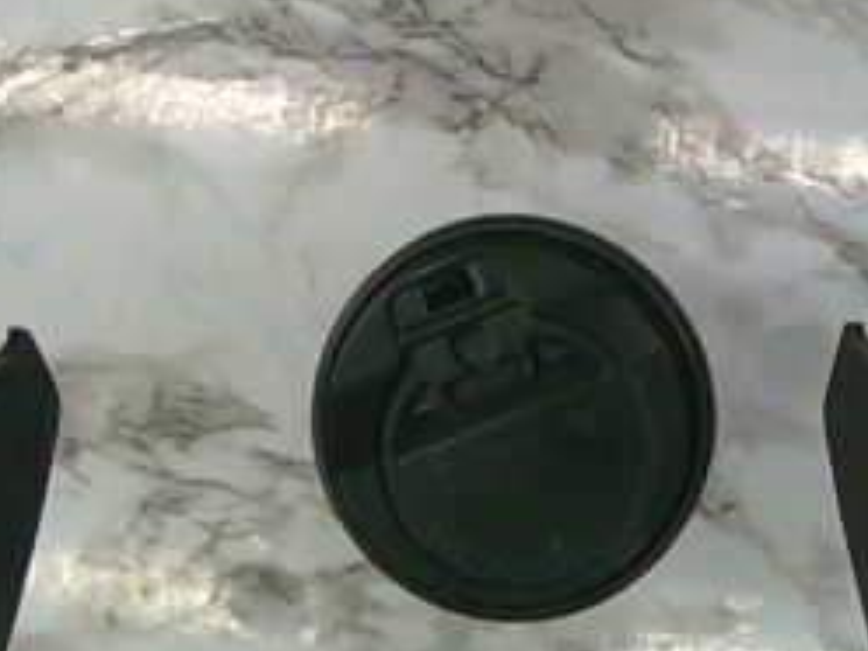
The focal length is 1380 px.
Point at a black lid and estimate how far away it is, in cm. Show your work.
Pixel: (509, 397)
Opposite edges: (373, 559), (653, 279)
Span in pixels = sqrt((653 - 373)^2 + (559 - 279)^2) = 396 px
Physical span: about 8.7 cm
Depth = focal length * physical span / span in pixels = 1380 * 8.7 / 396 = 30.3 cm
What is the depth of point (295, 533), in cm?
42.2
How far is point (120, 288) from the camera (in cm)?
43.2
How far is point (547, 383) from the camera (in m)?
0.30
